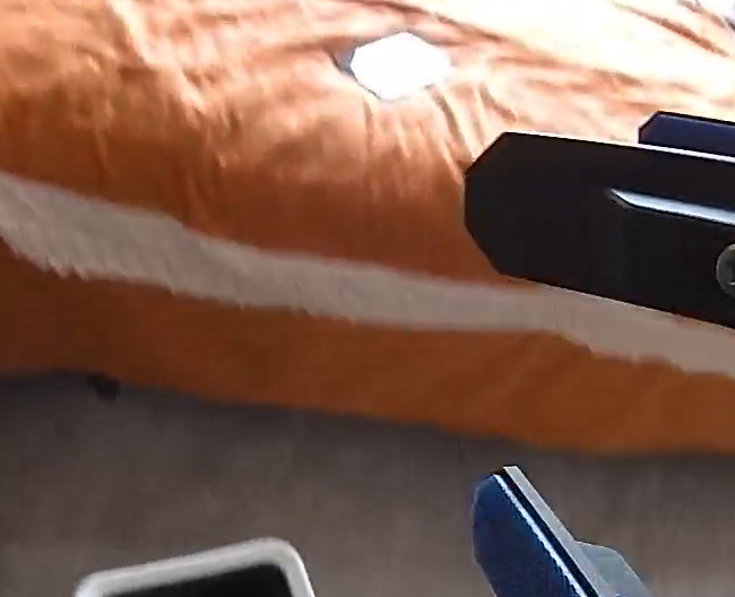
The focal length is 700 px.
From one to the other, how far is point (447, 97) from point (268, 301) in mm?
327

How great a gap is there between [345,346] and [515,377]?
0.24 meters

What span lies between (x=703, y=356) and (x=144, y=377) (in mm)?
753

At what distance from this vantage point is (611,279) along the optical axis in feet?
0.25

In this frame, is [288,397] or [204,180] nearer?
[204,180]

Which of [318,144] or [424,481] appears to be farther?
[424,481]

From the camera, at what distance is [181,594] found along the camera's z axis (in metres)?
0.60

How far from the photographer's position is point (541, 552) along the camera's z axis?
0.310 ft

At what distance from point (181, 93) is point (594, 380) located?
63.5 centimetres

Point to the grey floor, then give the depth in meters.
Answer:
(409, 518), 1.026 meters

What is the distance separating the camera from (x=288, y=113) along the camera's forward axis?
677 millimetres

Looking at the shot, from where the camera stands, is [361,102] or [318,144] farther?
[361,102]

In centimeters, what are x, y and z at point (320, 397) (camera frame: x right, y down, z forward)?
(-5.9, 12.8, 89.9)

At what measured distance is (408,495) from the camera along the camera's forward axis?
105.1 centimetres

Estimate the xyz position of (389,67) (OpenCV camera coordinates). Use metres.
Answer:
(0.036, -0.279, 0.820)

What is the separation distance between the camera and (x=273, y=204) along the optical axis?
653 mm

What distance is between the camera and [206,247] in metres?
0.66

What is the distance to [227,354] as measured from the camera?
805 millimetres
